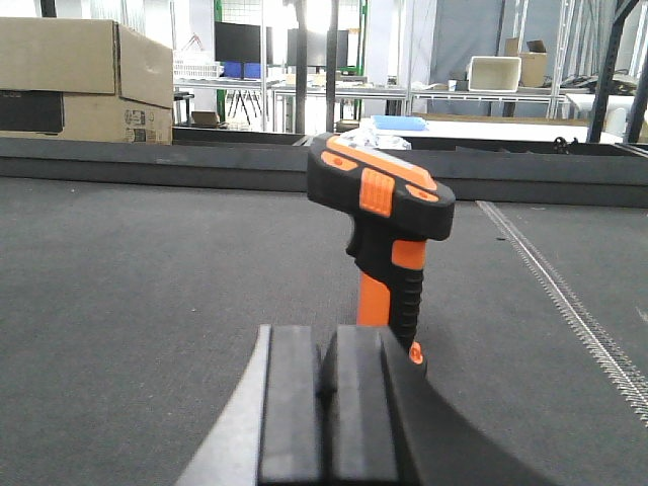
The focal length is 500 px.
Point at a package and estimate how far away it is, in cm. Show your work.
Position in the image: (82, 80)
Edges: (83, 139), (88, 21)
Span in the image = sqrt((88 - 83)^2 + (139 - 21)^2) = 118 px
Actual span ≈ 21.7 cm
Distance from the camera = focal length * actual span / span in the image = 500 * 21.7 / 118 = 91.9 cm
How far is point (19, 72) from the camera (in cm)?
94.8
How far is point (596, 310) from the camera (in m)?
0.518
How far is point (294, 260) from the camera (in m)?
0.629
